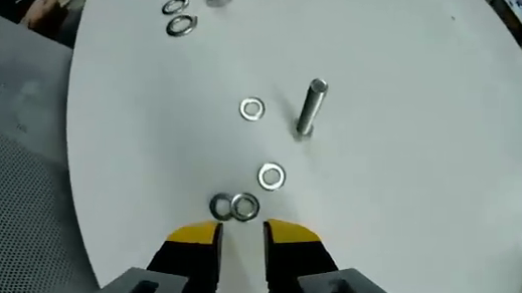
Not the length, the width: how wide is the small steel washer at [269, 166] in millimetres? Roughly is fine. Digits only.

18

